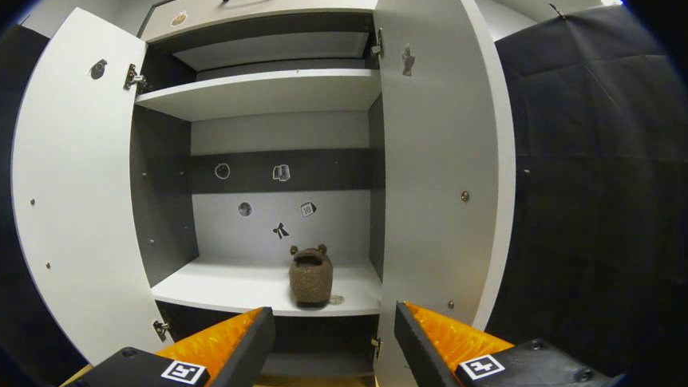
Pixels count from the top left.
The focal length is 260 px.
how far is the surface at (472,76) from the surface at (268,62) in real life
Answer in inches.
approx. 26.1 in

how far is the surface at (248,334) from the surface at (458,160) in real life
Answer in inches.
approx. 7.5 in

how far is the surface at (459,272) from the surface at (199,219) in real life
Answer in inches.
approx. 27.7 in

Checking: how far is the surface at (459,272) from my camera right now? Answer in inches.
approx. 6.9 in

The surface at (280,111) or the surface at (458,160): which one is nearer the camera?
the surface at (458,160)

